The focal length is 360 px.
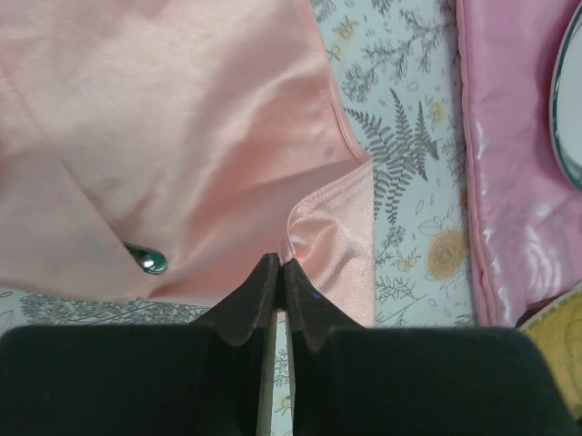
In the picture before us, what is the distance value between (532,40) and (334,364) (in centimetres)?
34.8

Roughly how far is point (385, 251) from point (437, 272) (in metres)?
0.07

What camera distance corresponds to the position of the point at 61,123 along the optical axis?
0.18 metres

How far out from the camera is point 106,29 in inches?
6.99

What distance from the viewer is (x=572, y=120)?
322mm

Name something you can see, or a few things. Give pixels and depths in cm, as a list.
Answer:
- spoon [147, 261]: 20.3 cm

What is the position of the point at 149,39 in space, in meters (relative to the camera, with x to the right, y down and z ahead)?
(-0.071, -0.096, 0.186)

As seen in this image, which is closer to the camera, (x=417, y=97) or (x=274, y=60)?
(x=274, y=60)

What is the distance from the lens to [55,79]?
0.570ft

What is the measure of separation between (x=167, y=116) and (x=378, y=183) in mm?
154

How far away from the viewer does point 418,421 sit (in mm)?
28

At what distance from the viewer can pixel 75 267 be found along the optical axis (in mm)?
188

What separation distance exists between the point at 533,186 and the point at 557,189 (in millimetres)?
37

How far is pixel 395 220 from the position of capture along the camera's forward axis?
278mm

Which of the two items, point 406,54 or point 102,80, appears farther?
point 406,54

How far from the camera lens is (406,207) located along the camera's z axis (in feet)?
0.92

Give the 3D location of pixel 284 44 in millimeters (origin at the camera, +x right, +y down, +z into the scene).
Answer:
(0, -106, 212)
